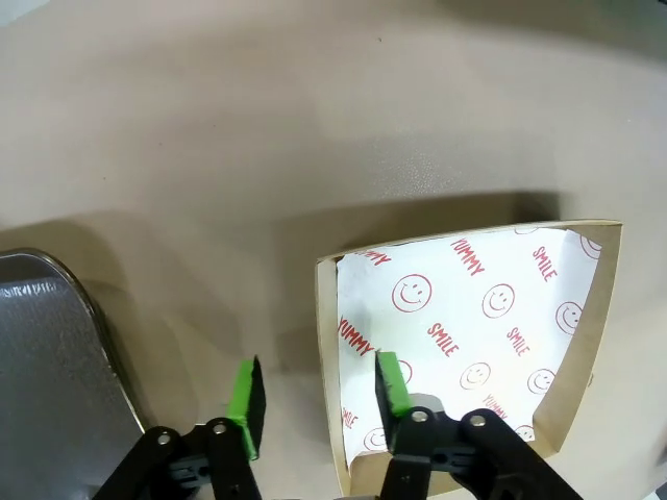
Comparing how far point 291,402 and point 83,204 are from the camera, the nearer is point 83,204.
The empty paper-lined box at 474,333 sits 0.170 meters from the camera.
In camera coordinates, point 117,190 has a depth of 0.135 meters.
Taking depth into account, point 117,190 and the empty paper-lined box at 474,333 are 0.172 meters apart.
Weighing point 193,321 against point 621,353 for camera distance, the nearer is point 193,321.
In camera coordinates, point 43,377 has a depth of 0.155 meters.
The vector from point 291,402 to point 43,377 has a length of 0.137 meters.
